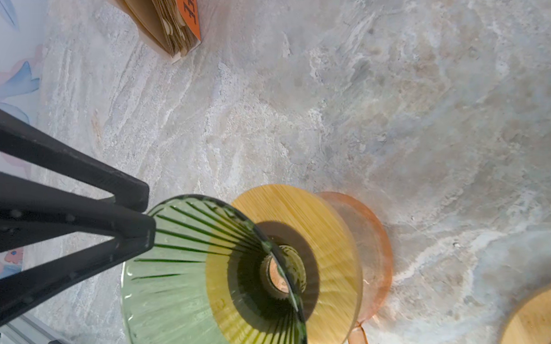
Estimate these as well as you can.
Along the viewing direction, how far away is pixel (329, 242)? Give it in mm. Number only.
152

Distance to pixel (181, 170) exceeds distance to pixel (373, 161) by how much? Give it in mm. Number only.
114

Need depth of pixel (51, 333) from the camera. Give it in mm. Number only.
471

What depth would a depth sensor at the camera report for pixel (338, 252)? Give it in mm. Number only.
149

What's the camera depth reading for pixel (434, 257)? Give it in mm. Number only.
213

